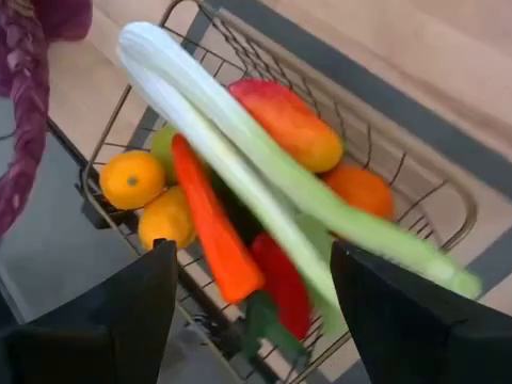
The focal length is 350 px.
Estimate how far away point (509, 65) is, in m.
0.279
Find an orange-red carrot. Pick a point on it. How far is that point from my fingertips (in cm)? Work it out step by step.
Where the fingertips would meet: pixel (260, 254), depth ≈ 10.9 cm
Orange-red carrot: pixel (240, 278), depth ≈ 26.4 cm
Ahead = object depth - fingertip depth = 26.4 - 10.9 = 15.5 cm
Right of the fingertips ≈ 0.0 cm
Down from the fingertips ≈ 4.5 cm
Total distance = √(ahead² + right² + down²) = √(15.5² + 0.0² + 4.5²) = 16.1 cm
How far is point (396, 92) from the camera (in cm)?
32.1
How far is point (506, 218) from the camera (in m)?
0.285
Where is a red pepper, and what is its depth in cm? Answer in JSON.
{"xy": [285, 287], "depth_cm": 28.2}
